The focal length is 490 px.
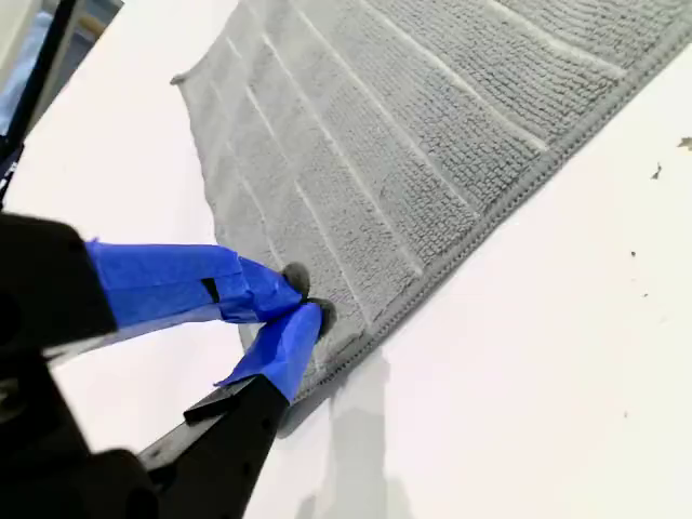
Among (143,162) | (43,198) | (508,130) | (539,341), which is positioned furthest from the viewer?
(43,198)

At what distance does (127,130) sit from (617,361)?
16.76 inches

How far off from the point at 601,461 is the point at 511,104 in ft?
0.318

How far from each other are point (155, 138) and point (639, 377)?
1.142ft

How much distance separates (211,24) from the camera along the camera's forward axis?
13.96 inches

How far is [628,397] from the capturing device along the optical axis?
0.333 feet

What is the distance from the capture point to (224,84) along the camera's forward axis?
298 mm

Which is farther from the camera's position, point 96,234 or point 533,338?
point 96,234

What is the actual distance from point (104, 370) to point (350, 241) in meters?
0.190

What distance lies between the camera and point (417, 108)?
170 millimetres

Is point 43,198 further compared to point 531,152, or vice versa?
point 43,198

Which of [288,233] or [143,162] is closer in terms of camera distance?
[288,233]

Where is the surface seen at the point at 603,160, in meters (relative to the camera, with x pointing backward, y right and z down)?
(-0.121, 0.063, -0.024)

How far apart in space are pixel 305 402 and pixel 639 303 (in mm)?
103

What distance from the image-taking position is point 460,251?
140mm

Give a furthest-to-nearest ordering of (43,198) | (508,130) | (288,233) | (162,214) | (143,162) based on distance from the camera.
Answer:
(43,198) > (143,162) > (162,214) > (288,233) > (508,130)

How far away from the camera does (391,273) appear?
153 mm

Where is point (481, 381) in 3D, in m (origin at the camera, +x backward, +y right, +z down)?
(-0.124, 0.033, 0.031)

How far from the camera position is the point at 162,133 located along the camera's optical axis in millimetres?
353

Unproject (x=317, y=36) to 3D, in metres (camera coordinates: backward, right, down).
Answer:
(-0.235, -0.016, -0.107)

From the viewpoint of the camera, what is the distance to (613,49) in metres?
0.127

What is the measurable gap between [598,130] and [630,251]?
0.034 metres

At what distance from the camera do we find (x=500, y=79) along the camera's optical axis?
0.492 feet
